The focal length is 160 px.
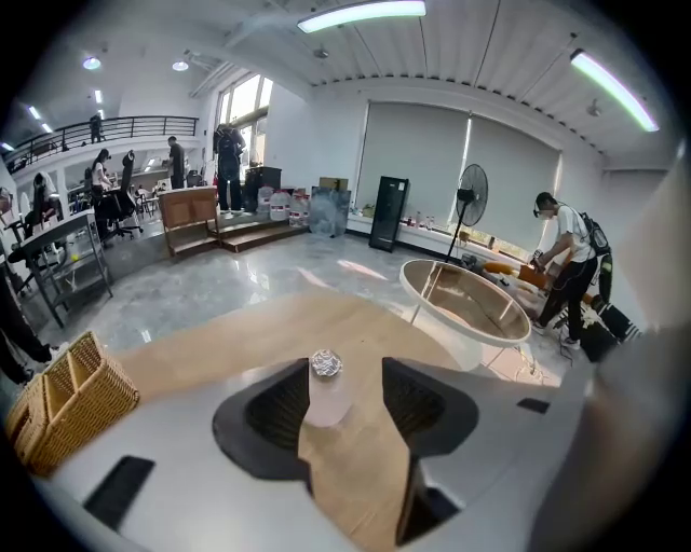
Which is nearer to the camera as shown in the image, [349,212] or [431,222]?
[431,222]

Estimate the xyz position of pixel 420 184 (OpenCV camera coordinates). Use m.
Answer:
(1.328, -1.618, 2.511)

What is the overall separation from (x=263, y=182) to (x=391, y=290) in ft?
10.011

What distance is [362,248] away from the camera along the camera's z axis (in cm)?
248.8

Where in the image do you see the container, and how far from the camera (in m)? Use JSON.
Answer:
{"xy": [323, 381], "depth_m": 0.249}

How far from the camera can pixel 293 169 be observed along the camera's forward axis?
324.0cm

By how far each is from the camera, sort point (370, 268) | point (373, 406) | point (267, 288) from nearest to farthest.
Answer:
point (373, 406) → point (267, 288) → point (370, 268)

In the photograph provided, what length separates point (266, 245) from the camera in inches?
82.94

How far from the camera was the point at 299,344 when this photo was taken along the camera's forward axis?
311mm

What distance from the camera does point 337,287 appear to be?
141.5 centimetres

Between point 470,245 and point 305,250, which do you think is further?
point 470,245

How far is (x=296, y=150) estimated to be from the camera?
3033 mm

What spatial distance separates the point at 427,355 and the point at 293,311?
331 millimetres

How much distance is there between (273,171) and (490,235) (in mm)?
4317

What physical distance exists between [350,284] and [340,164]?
8.795ft

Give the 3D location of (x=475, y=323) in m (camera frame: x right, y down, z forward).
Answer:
(0.720, 0.266, 0.741)

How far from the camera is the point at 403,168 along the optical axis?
8.267 ft

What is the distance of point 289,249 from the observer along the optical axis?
81.34 inches
